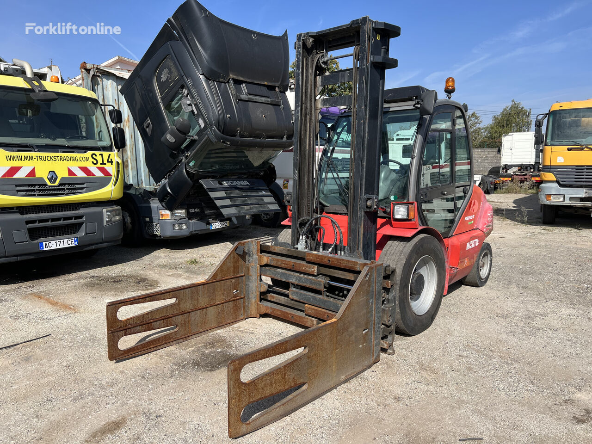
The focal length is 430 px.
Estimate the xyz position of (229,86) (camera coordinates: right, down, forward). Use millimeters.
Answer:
(-1030, -2092, 6617)

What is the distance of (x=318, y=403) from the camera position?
2896 mm

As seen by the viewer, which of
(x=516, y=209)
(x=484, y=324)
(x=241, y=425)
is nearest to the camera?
(x=241, y=425)

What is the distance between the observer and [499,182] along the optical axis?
20.7 metres

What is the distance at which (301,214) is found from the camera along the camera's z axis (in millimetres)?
4145

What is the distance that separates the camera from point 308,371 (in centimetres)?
271

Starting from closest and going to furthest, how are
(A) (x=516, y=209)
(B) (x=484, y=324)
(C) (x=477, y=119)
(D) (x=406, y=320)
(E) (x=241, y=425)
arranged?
(E) (x=241, y=425) < (D) (x=406, y=320) < (B) (x=484, y=324) < (A) (x=516, y=209) < (C) (x=477, y=119)

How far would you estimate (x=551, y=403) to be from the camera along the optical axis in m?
2.94

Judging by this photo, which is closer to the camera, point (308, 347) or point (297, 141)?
point (308, 347)

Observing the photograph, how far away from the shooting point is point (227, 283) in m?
3.96

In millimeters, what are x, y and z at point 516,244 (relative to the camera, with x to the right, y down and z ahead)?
(4363, 452, 8484)

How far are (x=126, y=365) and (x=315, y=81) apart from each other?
9.67 feet

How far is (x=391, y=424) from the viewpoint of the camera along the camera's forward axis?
2.67m

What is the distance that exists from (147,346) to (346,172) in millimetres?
2436

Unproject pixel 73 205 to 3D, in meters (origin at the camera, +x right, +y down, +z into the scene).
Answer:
(-3.18, -0.24, 6.15)

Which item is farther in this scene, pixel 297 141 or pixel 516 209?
pixel 516 209

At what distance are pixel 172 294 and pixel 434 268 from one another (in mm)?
2414

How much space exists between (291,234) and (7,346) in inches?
108

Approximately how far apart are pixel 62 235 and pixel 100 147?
145 cm

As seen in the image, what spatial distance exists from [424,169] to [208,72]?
377cm

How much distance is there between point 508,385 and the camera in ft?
10.4

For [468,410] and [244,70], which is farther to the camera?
[244,70]

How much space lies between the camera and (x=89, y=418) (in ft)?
9.02
